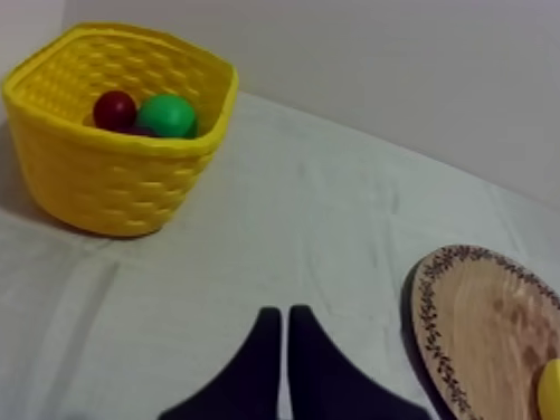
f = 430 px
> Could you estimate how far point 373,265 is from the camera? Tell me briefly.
About 43.2 centimetres.
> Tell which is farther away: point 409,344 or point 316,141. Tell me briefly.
Looks like point 316,141.
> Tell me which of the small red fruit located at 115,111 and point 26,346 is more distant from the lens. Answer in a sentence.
The small red fruit located at 115,111 is further.
